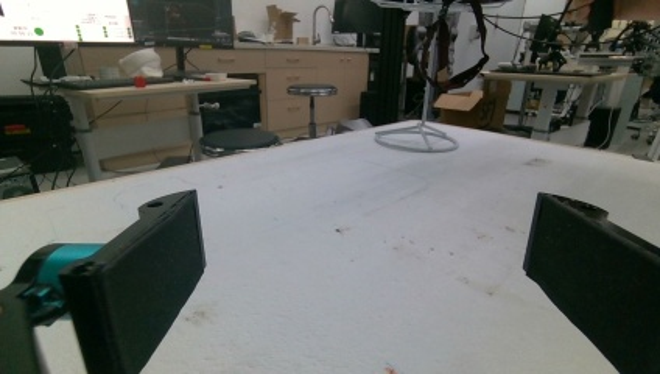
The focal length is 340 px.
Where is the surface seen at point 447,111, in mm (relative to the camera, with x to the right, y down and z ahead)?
(783, -505, 2252)

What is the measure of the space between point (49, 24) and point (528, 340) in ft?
5.824

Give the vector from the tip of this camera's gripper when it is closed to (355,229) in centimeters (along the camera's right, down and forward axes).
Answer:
(1.2, 2.8, 17.1)

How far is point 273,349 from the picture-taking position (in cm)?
16.8

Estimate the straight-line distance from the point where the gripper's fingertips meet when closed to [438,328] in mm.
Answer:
109

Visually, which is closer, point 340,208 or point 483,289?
point 483,289

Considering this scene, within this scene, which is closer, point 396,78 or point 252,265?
point 252,265

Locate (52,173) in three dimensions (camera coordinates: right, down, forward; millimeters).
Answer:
(-1793, -86, 2160)

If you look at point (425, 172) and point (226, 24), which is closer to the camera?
point (425, 172)

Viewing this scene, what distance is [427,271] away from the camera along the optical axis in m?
0.230

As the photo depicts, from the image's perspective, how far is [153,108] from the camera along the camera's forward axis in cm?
202.5

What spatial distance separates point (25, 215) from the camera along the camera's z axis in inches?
11.61

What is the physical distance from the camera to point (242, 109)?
276.0 cm

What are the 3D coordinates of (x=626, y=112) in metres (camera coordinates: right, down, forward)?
(2.493, -0.623, 2.821)

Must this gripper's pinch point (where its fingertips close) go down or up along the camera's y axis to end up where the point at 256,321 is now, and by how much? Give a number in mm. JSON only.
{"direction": "down", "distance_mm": 66}

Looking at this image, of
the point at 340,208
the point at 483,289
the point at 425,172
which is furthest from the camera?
the point at 425,172

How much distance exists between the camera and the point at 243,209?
0.317 m

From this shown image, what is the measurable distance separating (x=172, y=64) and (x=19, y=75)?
1149mm

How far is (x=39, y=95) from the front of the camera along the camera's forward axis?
198.6 cm

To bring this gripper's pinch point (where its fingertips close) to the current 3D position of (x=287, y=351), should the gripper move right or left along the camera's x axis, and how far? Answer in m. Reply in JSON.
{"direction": "left", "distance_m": 0.031}

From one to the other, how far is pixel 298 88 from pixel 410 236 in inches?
76.67

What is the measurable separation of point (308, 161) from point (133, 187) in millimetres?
210

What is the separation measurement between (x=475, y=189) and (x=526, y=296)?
18.5 centimetres

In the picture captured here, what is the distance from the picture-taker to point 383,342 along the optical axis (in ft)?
0.567

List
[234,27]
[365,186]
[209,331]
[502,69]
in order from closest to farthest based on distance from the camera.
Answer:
[209,331] < [365,186] < [234,27] < [502,69]

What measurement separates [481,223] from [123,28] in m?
1.772

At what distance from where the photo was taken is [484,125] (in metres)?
2.422
